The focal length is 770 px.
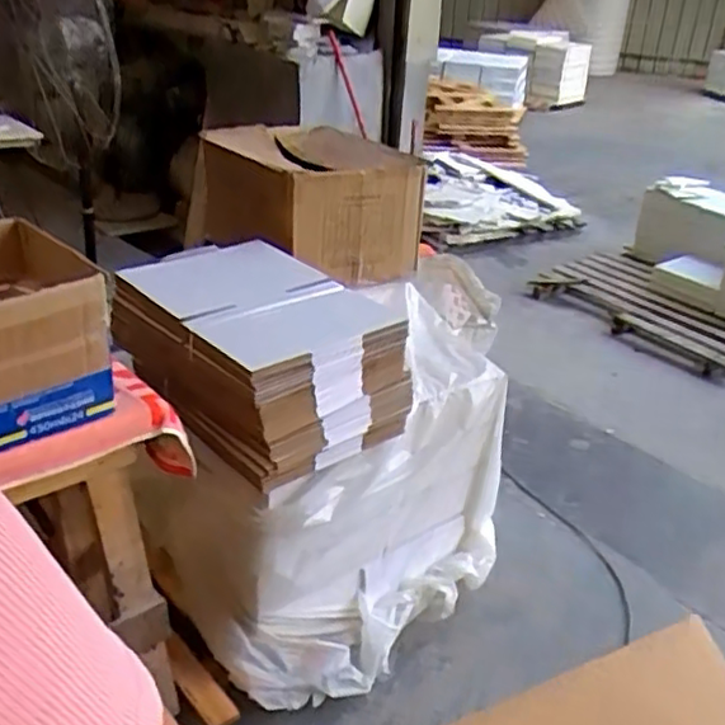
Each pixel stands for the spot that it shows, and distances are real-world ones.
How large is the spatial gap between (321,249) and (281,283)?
0.556ft

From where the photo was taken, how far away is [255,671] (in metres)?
1.398

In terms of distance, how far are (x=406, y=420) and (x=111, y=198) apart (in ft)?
5.511

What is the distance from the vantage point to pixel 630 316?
97.56 inches

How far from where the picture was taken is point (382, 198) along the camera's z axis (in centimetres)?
139.7

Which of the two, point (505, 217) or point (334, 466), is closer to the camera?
point (334, 466)

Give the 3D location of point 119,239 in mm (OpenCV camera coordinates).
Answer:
(-797, -404, 2525)

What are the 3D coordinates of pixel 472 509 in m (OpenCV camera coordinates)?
(0.236, 0.314, 1.635)

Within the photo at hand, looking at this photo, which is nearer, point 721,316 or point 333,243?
point 333,243

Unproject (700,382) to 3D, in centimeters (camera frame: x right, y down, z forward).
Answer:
(103.6, 6.2, 235.0)

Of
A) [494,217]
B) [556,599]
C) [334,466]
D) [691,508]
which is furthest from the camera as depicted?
[494,217]

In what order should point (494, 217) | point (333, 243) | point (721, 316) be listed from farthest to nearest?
point (494, 217) → point (721, 316) → point (333, 243)

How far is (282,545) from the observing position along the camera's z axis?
1314mm

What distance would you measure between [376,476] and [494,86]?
1.858m

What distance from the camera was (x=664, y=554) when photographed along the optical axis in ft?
6.213

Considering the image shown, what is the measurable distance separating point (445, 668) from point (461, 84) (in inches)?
76.88

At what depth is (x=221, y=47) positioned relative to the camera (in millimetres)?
2055

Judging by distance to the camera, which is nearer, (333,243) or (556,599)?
(333,243)

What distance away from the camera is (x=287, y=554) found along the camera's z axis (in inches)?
52.07

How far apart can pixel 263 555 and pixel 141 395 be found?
43.6cm

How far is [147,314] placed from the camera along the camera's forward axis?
121.3 cm

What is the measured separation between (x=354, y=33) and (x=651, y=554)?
1.521 metres

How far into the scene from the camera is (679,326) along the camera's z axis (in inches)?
95.67
